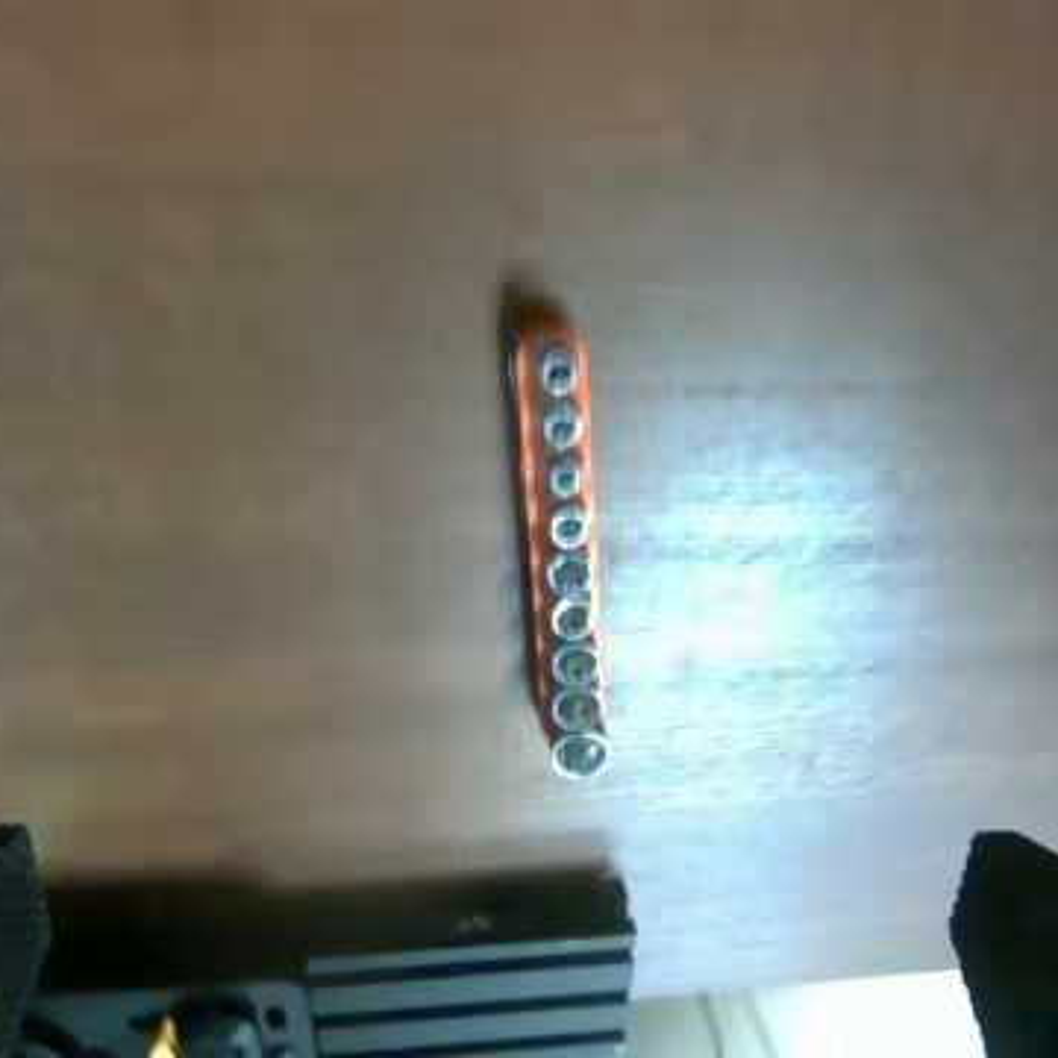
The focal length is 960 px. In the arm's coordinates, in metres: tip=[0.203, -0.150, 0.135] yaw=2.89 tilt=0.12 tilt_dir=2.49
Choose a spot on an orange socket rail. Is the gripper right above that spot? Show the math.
Orange socket rail: pixel (551, 392)
Where the gripper would land: (423, 389)
Offset right in the picture ~ 0.028 m
Offset up in the picture ~ 0.004 m
Picture right, in the arm's axes = (cos(yaw), sin(yaw)) = (cos(2.89), sin(2.89)) = (-0.969, 0.249)
Picture up, in the arm's axes = (-sin(yaw), cos(yaw)) = (-0.249, -0.969)
Move = offset right * picture right + offset up * picture up = 0.028 * (-0.969, 0.249) + 0.004 * (-0.249, -0.969) = (-0.028, 0.003) m
Goal = tip + move = (0.203, -0.150) + (-0.028, 0.003) = (0.175, -0.147) m
Distance to move = sqrt((-0.028)**2 + 0.003**2) = 0.028 m
Lined up (within 0.02 m)? 0.028 >= 0.02, so no
